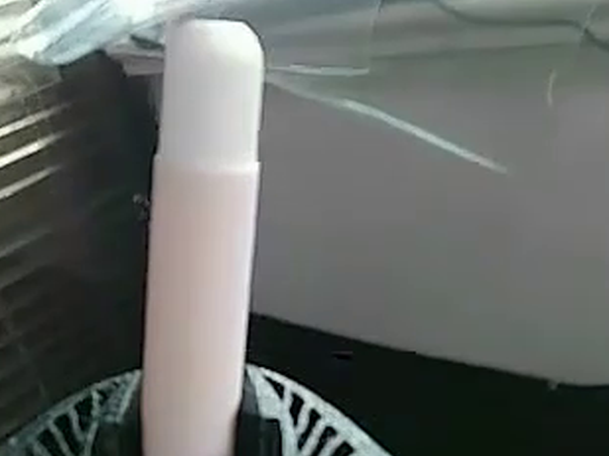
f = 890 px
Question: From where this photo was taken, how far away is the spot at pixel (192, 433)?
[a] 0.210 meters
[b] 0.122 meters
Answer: b

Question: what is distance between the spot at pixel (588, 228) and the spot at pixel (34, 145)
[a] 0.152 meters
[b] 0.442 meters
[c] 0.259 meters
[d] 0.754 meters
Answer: b

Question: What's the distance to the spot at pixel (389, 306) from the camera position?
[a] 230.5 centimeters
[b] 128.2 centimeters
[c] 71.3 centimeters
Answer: c

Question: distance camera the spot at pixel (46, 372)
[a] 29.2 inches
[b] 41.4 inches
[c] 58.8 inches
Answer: a

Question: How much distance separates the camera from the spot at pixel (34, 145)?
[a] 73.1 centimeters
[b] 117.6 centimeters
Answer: a

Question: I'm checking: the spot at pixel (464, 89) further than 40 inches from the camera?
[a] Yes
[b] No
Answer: b

